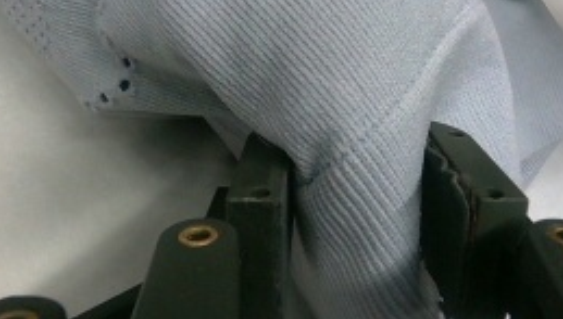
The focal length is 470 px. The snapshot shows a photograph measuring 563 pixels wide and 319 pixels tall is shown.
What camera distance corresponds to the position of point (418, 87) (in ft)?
0.286

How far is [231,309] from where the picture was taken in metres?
0.057

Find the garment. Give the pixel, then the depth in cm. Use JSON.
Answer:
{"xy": [318, 24], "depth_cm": 7.9}

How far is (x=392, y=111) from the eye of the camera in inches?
3.28

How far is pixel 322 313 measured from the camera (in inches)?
3.77

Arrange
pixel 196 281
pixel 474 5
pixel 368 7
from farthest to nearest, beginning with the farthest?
pixel 474 5 > pixel 368 7 > pixel 196 281

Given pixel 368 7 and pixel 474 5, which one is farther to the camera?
pixel 474 5

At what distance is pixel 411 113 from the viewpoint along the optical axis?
3.36 inches

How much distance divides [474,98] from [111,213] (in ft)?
0.309

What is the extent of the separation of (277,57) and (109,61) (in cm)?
4.1

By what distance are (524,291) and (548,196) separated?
0.121 m

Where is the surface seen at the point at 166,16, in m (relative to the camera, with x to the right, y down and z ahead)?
(-0.019, -0.024, 0.081)

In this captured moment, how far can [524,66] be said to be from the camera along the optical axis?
15.5cm

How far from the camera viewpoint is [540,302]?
2.40 inches

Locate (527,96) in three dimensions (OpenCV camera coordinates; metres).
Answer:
(0.086, -0.022, 0.160)

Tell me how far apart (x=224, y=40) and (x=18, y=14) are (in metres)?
0.052

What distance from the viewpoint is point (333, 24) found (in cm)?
8.0

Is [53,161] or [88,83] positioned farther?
[53,161]
